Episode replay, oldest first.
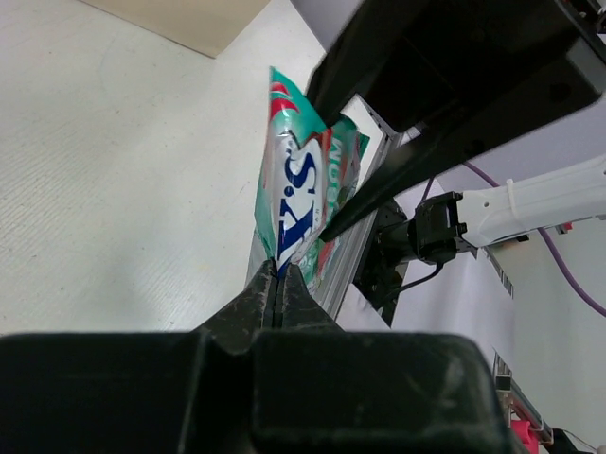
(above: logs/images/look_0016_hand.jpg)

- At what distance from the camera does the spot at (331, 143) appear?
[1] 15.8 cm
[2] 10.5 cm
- 1
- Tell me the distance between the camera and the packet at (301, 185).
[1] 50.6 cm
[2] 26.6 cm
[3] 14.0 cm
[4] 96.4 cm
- 3
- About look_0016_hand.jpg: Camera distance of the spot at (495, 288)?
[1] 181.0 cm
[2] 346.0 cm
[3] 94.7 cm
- 3
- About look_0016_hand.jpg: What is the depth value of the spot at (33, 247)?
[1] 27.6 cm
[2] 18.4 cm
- 1
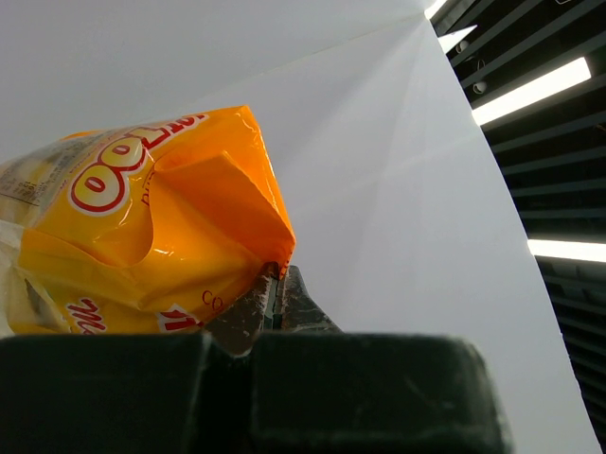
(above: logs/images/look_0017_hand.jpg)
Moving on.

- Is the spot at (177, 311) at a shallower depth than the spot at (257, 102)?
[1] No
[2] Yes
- 2
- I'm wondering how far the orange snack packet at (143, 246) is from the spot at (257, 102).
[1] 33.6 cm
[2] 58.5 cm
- 2
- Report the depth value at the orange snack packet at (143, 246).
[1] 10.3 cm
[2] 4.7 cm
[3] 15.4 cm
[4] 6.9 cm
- 1
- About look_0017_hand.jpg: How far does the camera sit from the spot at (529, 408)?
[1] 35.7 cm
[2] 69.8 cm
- 2
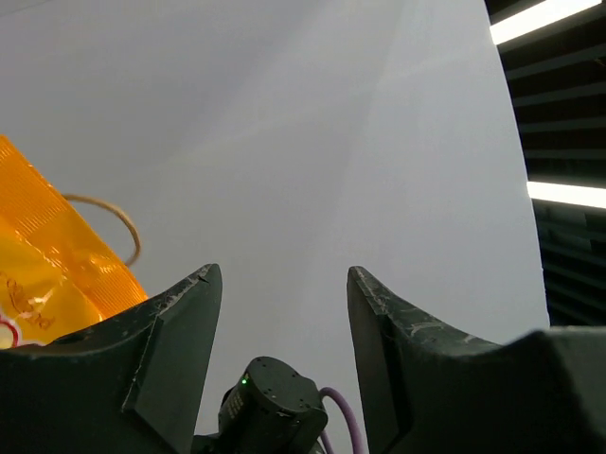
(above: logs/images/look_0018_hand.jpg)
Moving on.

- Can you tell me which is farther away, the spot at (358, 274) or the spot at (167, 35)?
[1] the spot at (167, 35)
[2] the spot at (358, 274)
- 1
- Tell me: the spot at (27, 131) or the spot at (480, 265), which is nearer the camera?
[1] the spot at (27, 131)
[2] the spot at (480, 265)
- 1
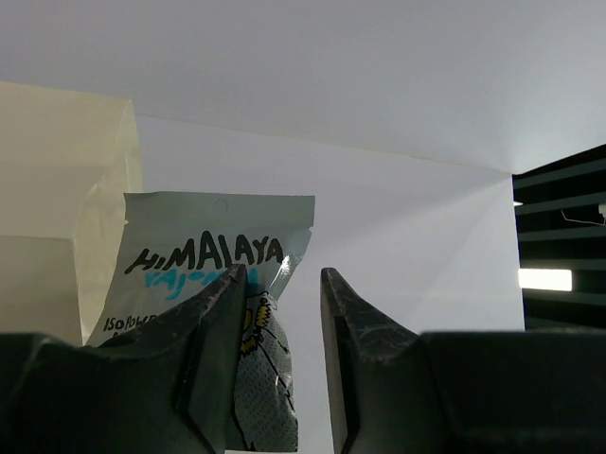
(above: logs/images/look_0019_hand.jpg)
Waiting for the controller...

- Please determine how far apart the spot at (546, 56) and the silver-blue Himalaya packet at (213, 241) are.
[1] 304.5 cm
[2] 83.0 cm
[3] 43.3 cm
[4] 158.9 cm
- 3
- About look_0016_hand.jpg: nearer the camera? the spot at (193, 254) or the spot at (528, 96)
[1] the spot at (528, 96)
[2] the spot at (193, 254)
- 1
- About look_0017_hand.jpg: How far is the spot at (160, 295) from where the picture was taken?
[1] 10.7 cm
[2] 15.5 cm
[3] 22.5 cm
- 1
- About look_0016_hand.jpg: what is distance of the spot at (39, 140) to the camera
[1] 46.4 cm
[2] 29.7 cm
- 2
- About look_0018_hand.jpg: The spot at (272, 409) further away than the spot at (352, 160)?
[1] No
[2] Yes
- 1
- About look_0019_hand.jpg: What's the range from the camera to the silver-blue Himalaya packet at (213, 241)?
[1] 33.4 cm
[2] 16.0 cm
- 2
